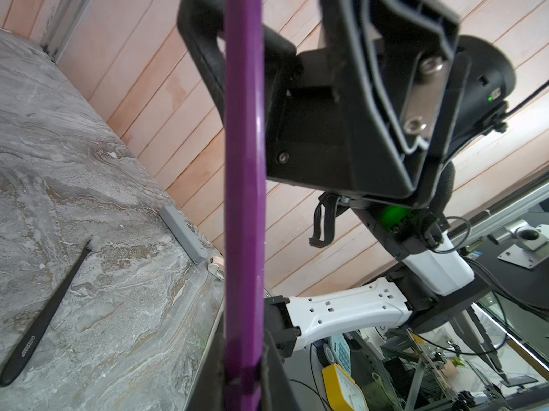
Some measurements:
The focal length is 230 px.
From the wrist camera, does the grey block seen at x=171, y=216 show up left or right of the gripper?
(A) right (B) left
B

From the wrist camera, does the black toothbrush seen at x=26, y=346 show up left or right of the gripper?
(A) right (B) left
B

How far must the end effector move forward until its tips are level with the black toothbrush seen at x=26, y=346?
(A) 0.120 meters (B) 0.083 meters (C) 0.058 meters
B

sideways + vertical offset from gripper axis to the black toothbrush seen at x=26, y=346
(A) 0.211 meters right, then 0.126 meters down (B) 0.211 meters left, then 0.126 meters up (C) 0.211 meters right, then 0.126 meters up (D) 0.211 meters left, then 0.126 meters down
D

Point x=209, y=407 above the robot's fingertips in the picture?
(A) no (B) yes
A

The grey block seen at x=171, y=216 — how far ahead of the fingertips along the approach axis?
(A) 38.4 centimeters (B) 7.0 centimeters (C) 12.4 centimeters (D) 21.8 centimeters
A

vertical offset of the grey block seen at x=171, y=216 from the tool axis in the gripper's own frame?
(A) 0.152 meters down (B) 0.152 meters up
A

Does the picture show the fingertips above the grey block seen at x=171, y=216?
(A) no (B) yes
A

